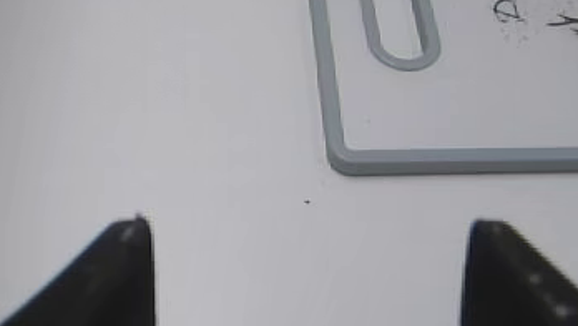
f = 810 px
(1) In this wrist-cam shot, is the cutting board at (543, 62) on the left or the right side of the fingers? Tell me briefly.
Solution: Confirmed: right.
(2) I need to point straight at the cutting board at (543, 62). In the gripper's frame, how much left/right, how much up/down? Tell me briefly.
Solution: Go 13.0 cm to the right and 8.1 cm down.
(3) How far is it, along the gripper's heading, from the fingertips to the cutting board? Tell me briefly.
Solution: 31.3 cm in the pointing direction.
